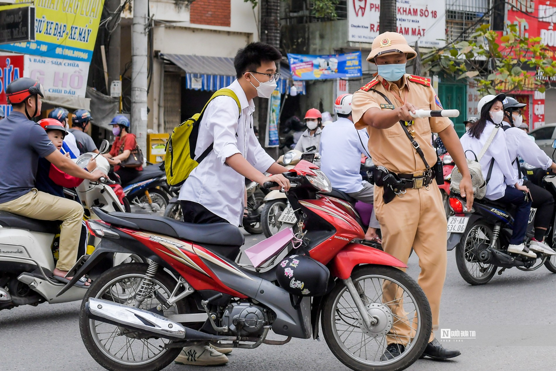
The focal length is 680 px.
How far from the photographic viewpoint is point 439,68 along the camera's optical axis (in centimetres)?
1970

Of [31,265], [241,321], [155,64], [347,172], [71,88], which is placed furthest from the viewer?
[155,64]

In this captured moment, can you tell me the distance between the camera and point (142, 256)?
3.88 metres

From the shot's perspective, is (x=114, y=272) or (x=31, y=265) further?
(x=31, y=265)

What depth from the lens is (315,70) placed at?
20094mm

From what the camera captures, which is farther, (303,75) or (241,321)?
(303,75)

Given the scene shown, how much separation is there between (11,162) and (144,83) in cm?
781

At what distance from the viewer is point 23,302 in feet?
16.5

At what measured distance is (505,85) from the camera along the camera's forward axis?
1697 centimetres

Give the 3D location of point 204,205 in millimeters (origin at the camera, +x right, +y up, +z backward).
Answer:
(-429, -118, -3967)

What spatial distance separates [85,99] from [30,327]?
29.7 feet

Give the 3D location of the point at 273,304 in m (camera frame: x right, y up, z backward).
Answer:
(-0.03, -0.66, -3.78)

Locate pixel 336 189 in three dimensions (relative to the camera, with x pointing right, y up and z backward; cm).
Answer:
(57, -3, -673)

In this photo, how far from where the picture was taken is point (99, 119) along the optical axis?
49.9 ft

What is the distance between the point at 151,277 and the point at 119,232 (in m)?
0.31

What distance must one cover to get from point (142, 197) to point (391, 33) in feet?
24.0

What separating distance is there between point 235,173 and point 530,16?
20424 mm

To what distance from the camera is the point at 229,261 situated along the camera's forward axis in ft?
12.7

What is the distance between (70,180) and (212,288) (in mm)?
2078

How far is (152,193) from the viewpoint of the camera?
10977 mm

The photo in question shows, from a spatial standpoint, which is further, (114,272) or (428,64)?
(428,64)

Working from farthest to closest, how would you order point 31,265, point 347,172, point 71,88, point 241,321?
1. point 71,88
2. point 347,172
3. point 31,265
4. point 241,321

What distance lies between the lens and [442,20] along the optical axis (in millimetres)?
22922
